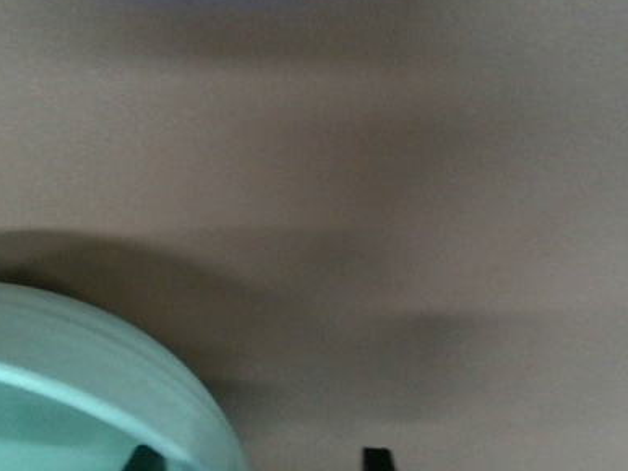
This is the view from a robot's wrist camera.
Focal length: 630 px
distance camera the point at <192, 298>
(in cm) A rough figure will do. Roughly 16 cm
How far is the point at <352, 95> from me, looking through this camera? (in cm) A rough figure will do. Roughly 14 cm
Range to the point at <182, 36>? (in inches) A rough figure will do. Roughly 5 in
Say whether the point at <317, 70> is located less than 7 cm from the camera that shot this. No
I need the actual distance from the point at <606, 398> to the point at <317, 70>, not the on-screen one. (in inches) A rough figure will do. Roughly 5 in
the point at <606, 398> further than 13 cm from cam Yes
